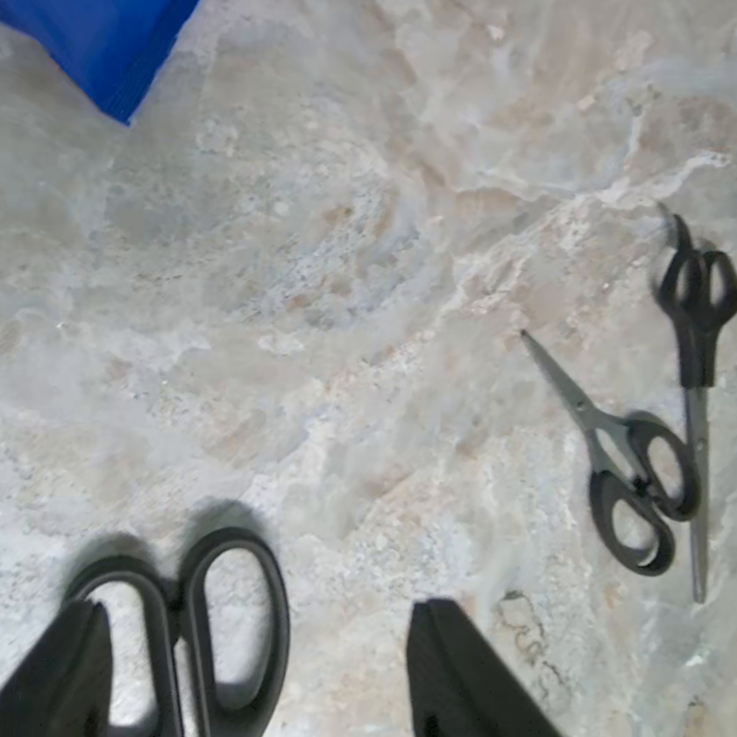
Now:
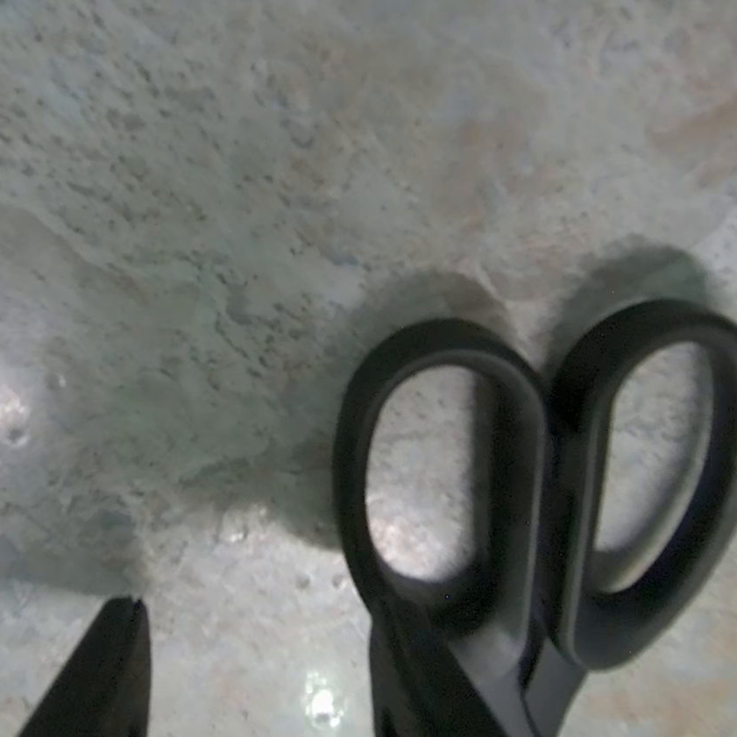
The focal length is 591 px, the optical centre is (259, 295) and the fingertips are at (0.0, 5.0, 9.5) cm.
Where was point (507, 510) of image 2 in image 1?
[159, 669]
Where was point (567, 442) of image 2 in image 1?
[178, 622]
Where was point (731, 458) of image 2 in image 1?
[277, 614]
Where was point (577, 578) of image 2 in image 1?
[205, 707]
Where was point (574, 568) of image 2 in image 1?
[202, 700]
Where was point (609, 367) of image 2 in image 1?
[199, 569]
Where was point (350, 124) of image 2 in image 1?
[50, 465]
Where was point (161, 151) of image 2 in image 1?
out of view
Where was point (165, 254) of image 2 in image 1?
out of view
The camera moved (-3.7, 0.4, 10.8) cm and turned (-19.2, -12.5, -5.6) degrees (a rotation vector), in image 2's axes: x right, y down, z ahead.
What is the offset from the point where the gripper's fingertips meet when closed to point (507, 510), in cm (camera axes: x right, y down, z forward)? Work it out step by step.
Same point in image 1: (159, 669)
Lens distortion: small
Without the rotation = (159, 669) rotated by (19.2, 12.5, 5.6) degrees = (272, 425)
Disparity in x = 272 - 507 = -235 px
Pixels from centre = 272 - 259 = 13 px
Depth = (focal length × move right - pixels from centre × move ahead) / disparity = (591 × (-3.7) - 13 × 10.8) / (-235) = (-2186.7 - 140.4) / (-235) = -2327.1 / (-235) = 9.9 cm
Right of the camera ≈ 4.2 cm
Down from the camera ≈ 3.4 cm
Offset = (right, down, depth) - fingertips = (4.2, 3.4, 9.9) - (0.0, 5.0, 9.5) = (4.2, -1.6, 0.4) cm
Is that point where the fingertips would close? maybe
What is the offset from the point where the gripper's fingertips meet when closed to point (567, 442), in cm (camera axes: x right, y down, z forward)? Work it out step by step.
Same point in image 1: (178, 622)
Lens distortion: small
Without the rotation = (178, 622) rotated by (19.2, 12.5, 5.6) degrees = (292, 392)
Disparity in x = 292 - 567 = -275 px
Pixels from centre = 292 - 259 = 33 px
Depth = (focal length × move right - pixels from centre × move ahead) / disparity = (591 × (-3.7) - 33 × 10.8) / (-275) = (-2186.7 - 356.4) / (-275) = -2543.1 / (-275) = 9.2 cm
Right of the camera = (x - centre x) × depth / focal length = (567 - 259) × 9.2 / 591 = 4.8 cm
Down from the camera = (y - centre y) × depth / focal length = (442 - 295) × 9.2 / 591 = 2.3 cm
Offset = (right, down, depth) - fingertips = (4.8, 2.3, 9.2) - (0.0, 5.0, 9.5) = (4.8, -2.7, -0.3) cm
Is that point where the fingertips would close? no
